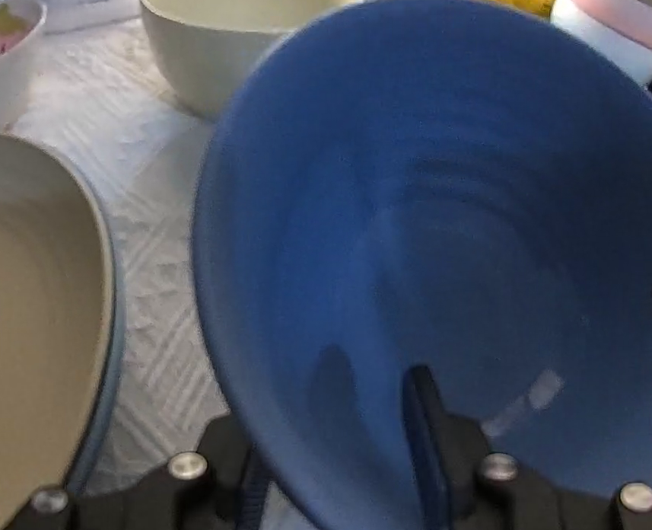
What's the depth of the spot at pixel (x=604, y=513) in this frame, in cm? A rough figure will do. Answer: roughly 6 centimetres
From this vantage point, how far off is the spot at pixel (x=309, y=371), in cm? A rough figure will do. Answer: roughly 12 centimetres
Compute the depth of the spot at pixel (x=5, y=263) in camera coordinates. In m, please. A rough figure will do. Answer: roughly 0.15 metres
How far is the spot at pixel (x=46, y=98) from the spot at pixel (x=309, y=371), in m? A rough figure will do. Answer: roughly 0.24 metres
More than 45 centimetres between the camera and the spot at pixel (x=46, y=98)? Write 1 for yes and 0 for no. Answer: 0
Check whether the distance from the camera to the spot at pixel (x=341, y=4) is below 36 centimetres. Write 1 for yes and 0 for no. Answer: 1
